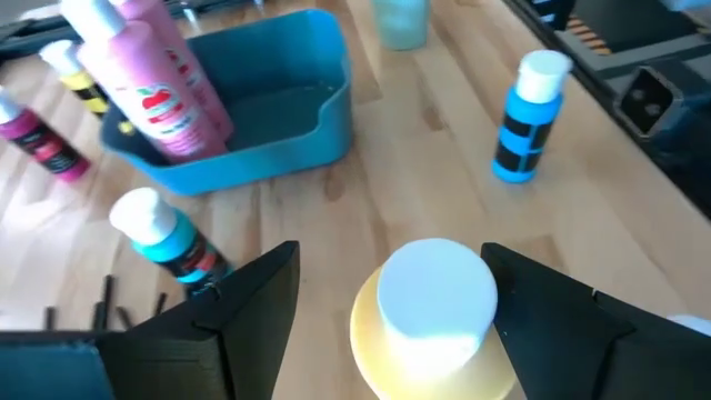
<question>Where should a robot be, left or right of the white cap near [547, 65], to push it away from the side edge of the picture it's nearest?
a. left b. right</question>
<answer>b</answer>
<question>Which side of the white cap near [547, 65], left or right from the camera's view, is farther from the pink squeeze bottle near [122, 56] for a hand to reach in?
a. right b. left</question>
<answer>a</answer>
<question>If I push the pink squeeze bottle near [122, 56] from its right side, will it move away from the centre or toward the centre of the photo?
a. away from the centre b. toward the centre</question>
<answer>a</answer>
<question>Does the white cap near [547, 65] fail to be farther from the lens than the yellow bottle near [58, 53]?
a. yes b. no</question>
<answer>a</answer>
